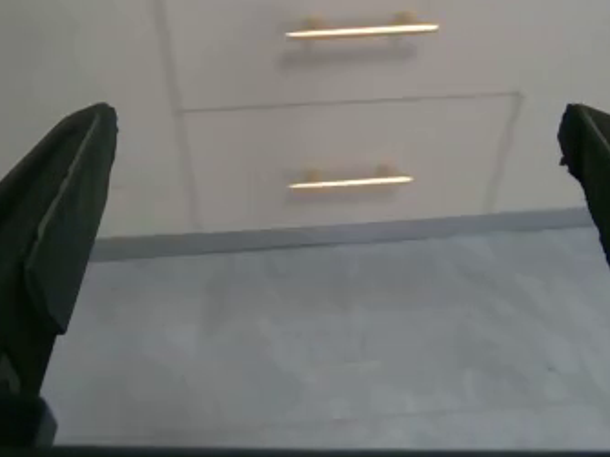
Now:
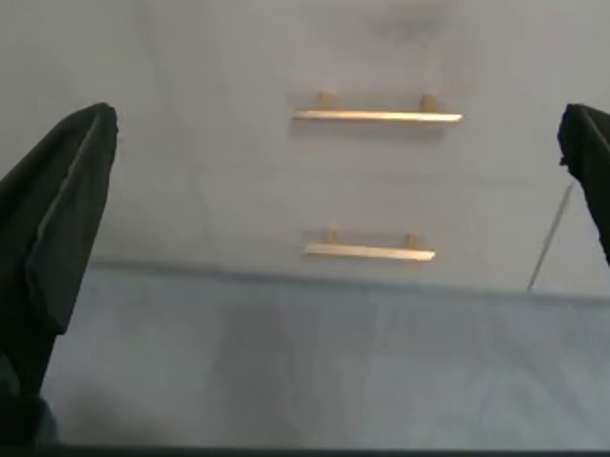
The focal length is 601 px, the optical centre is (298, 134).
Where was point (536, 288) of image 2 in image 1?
[495, 209]
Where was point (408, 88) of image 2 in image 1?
[386, 6]
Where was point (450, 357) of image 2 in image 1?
[425, 287]
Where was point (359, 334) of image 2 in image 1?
[340, 280]
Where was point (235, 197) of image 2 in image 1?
[226, 142]
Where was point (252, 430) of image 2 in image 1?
[255, 379]
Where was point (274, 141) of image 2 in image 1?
[266, 74]
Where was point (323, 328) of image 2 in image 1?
[305, 281]
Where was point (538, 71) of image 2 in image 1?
out of view
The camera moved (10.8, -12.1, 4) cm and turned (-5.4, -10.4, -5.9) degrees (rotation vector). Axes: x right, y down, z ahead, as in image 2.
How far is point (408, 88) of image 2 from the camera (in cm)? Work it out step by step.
Match in image 1: (386, 6)
Lens distortion: small
Corrected for the turn = (386, 6) rotated by (5.4, 10.4, 5.9) degrees = (522, -46)
Parallax in y = -46 - 88 = -134 px
Pixels from centre = -46 - 134 = -180 px
Depth = (focal length * move down - pixels from centre * move ahead) / parallax = (601 * (-12.1) - (-180) * 4) / (-134) = (-7272.1 - (-720)) / (-134) = -6552.1 / (-134) = 48.9 cm
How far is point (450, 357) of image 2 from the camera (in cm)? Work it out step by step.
Match in image 1: (425, 287)
Lens distortion: small
Corrected for the turn = (425, 287) rotated by (5.4, 10.4, 5.9) degrees = (526, 253)
Parallax in y = 253 - 357 = -104 px
Pixels from centre = 253 - 134 = 119 px
Depth = (focal length * move down - pixels from centre * move ahead) / parallax = (601 * (-12.1) - 119 * 4) / (-104) = (-7272.1 - 476) / (-104) = -7748.1 / (-104) = 74.5 cm
